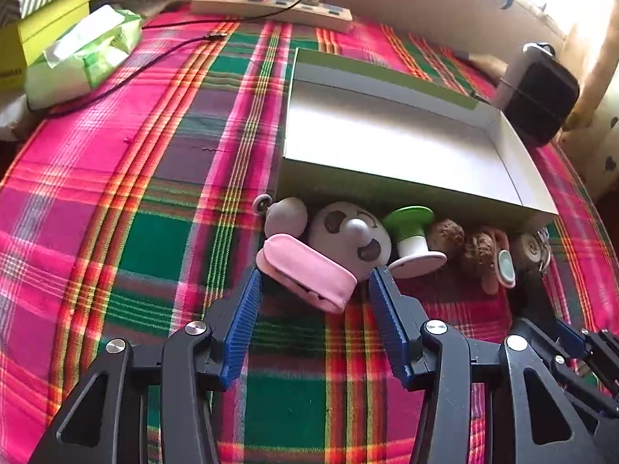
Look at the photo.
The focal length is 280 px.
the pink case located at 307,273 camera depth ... 12.2 cm.
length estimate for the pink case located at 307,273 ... 4.5 cm.
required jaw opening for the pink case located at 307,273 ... 2.2 cm.
